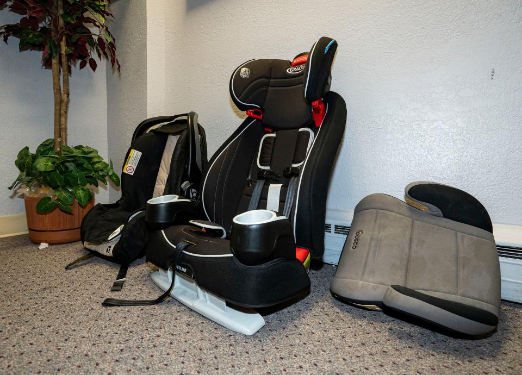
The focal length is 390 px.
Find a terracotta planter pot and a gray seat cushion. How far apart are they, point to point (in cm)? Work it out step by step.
Terracotta planter pot: at (55, 223), depth ≈ 134.2 cm
Gray seat cushion: at (420, 266), depth ≈ 88.7 cm
Offset across the image ≈ 107.1 cm
Depth offset = 134.2 − 88.7 = 45.5 cm
Distance = √(offset across the image² + depth offset²) = √(107.1² + 45.5²) = 116.4 cm
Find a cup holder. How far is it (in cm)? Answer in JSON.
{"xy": [261, 237], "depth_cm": 75.1}
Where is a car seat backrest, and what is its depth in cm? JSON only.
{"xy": [277, 139], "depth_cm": 105.7}
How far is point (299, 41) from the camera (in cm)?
124.0
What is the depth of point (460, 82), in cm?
101.3
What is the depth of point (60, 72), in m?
1.433
